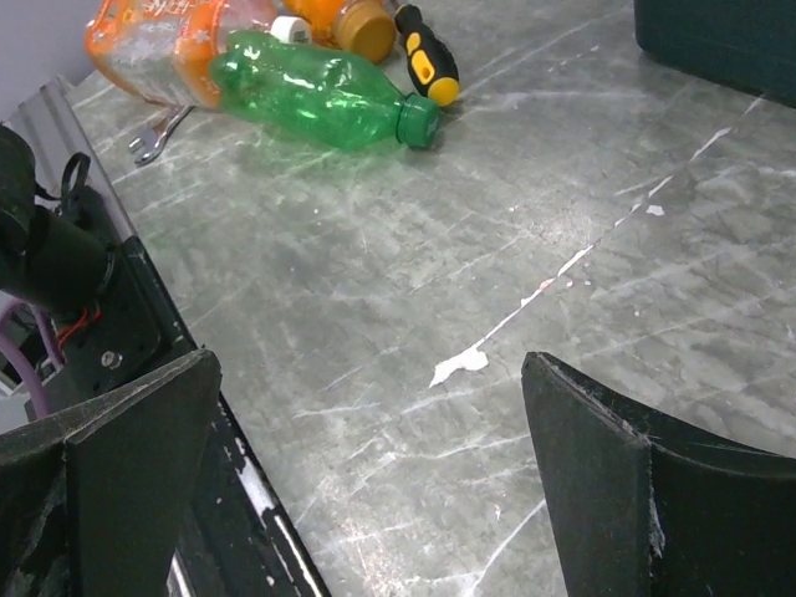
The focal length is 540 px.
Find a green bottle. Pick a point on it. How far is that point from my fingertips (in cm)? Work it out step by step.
Where the fingertips would meet: at (370, 364), depth ≈ 14.9 cm
Green bottle: at (314, 90), depth ≈ 34.2 cm
Forward = object depth - fingertip depth = 34.2 - 14.9 = 19.3 cm
Right of the fingertips ≈ -4.4 cm
Down from the fingertips ≈ -14.9 cm
Straight-line distance = sqrt(forward^2 + right^2 + down^2) = sqrt(19.3^2 + (-4.4)^2 + (-14.9)^2) = 24.8 cm
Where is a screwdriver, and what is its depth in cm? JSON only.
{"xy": [430, 61], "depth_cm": 34.9}
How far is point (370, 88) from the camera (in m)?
0.340
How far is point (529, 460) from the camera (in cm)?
25.6
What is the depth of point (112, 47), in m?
0.434
